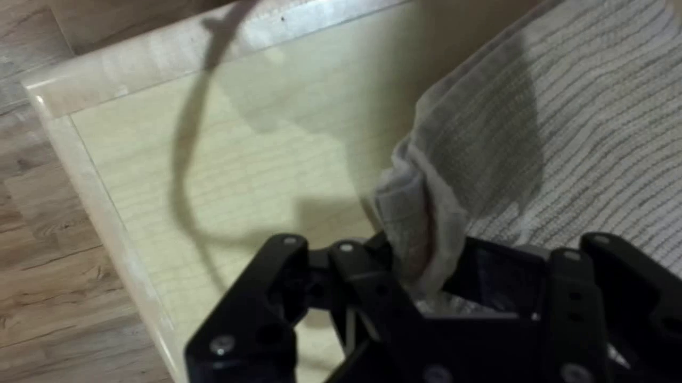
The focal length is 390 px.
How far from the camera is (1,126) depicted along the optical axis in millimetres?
1001

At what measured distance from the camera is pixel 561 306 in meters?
0.088

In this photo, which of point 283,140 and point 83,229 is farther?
point 83,229

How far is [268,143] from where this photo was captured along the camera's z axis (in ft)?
0.632

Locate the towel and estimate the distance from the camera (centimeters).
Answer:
(575, 139), 17.7 centimeters

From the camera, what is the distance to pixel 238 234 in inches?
8.15

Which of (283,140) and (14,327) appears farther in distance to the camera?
(14,327)

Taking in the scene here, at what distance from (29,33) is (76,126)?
101.3 cm

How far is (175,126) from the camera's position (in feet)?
0.627

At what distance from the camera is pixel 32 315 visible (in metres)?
1.173

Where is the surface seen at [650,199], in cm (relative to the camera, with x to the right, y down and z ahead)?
(14.0, 0.3, 17.8)

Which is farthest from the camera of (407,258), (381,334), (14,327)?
(14,327)

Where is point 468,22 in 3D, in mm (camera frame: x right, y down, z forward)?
(56, -77, 175)

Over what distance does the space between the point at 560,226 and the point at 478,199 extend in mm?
42

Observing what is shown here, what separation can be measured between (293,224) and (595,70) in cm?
15.7

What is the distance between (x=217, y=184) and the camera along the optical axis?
0.199m

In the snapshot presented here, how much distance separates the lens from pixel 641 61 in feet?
0.558

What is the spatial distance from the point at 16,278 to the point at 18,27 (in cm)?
70.0
